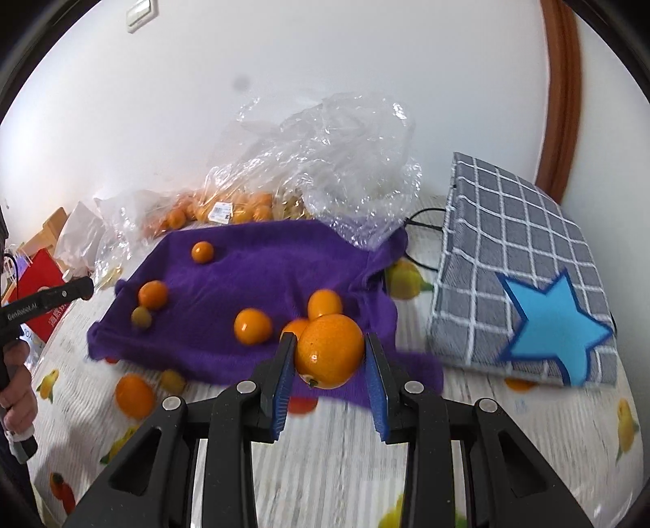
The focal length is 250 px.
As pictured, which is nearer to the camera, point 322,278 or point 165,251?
point 322,278

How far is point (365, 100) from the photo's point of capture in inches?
8.14

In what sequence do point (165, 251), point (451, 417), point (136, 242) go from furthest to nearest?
1. point (136, 242)
2. point (165, 251)
3. point (451, 417)

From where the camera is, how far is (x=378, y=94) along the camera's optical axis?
338mm

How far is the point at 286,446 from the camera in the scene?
0.153 metres

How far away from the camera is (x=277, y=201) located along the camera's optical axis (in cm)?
39.1

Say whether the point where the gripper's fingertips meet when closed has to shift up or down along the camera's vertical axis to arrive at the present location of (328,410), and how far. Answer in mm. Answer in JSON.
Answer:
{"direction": "down", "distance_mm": 68}

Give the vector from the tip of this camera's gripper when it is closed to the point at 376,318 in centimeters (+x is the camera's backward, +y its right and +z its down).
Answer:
(-8.2, 4.0, -0.1)

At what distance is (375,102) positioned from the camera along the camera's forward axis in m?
0.209

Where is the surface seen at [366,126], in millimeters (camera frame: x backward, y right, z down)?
(-227, 39, -157)

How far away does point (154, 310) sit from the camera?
0.254m

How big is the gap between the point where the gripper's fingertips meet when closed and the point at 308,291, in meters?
0.139

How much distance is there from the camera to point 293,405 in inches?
7.09

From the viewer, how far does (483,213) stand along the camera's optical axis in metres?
0.269

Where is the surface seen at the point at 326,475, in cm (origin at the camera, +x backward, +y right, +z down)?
(-13.5, -0.2, 13.9)

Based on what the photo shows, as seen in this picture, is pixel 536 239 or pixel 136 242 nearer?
pixel 536 239

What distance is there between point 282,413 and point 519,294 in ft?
0.833

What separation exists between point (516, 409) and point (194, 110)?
650 millimetres

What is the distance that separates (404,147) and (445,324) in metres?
0.186

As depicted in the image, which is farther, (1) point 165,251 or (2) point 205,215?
(2) point 205,215

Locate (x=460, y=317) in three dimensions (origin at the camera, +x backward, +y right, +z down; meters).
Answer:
(-0.200, 0.117, 0.037)

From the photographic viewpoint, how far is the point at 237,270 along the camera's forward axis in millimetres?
309

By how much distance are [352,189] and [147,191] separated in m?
0.409

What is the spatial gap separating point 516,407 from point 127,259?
601mm

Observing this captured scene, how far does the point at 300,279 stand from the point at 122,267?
37.0 cm

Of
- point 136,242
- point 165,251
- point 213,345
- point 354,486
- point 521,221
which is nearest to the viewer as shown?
point 354,486

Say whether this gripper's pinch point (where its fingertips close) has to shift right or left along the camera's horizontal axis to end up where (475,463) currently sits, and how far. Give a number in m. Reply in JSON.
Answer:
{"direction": "right", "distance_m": 0.041}
